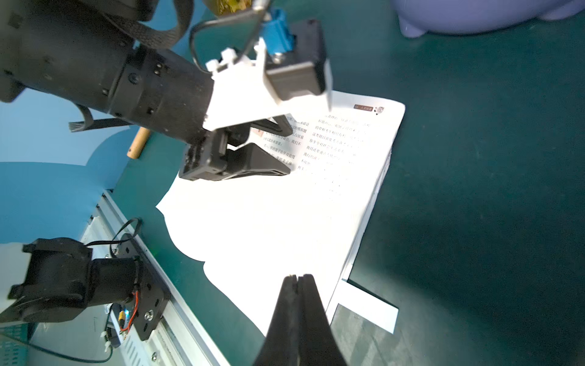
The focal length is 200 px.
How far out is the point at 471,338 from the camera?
0.149 m

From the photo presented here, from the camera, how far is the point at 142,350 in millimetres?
300

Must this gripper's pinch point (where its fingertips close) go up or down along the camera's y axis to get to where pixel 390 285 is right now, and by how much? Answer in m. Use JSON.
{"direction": "down", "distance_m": 0.040}

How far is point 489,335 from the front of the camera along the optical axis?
0.476 feet

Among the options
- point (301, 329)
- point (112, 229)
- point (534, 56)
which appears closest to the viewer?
point (301, 329)

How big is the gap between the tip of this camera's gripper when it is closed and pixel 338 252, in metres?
0.124

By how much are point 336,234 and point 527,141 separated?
0.173 meters

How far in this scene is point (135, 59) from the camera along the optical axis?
4.79 inches

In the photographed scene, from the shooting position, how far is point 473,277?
15.8cm

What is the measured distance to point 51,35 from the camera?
101 mm

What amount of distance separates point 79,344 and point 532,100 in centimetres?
73.2

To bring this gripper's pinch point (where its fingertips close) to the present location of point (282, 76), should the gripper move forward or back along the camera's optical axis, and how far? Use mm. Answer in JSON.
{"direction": "forward", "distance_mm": 26}

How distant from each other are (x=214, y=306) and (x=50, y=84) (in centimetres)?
25.6

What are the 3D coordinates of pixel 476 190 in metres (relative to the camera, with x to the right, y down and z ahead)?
(0.156, 0.012, 0.173)

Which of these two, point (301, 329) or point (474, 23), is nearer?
point (301, 329)

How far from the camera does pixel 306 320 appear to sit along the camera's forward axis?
67 mm

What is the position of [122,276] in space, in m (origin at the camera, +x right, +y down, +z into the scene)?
(-0.263, 0.147, 0.318)

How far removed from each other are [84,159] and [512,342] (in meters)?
0.775

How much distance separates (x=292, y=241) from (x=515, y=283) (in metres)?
0.182

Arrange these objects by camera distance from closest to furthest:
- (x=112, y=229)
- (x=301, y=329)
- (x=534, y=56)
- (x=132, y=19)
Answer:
(x=301, y=329) → (x=132, y=19) → (x=534, y=56) → (x=112, y=229)

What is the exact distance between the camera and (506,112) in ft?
0.588

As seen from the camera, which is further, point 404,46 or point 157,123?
point 404,46

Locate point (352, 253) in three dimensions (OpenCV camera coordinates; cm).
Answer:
(6.0, 7.2, 20.3)

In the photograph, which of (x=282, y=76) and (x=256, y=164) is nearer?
(x=282, y=76)

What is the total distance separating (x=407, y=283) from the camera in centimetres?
17.6

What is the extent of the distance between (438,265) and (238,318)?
0.217m

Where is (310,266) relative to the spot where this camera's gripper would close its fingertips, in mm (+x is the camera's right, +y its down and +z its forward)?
(18, 39, 122)
